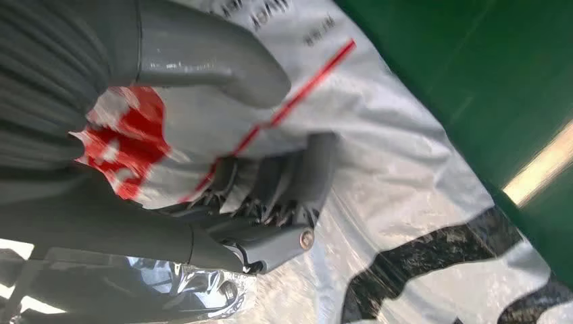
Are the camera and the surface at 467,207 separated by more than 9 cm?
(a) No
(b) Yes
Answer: b
